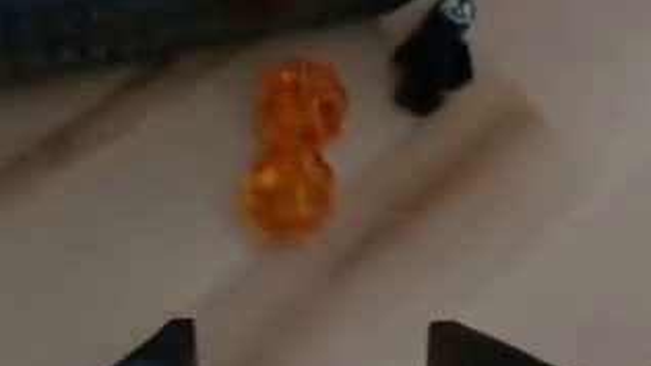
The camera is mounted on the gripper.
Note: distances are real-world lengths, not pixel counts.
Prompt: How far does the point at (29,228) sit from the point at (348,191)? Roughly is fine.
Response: Estimated: 0.08 m.

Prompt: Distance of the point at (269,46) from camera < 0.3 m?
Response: yep

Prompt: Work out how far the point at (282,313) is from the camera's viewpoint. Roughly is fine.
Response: Roughly 0.16 m from the viewpoint.

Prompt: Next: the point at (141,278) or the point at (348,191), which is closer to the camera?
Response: The closer one is the point at (141,278).

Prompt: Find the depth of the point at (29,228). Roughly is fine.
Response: Roughly 0.14 m.

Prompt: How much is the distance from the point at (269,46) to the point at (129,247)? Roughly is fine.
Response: Close to 0.07 m.

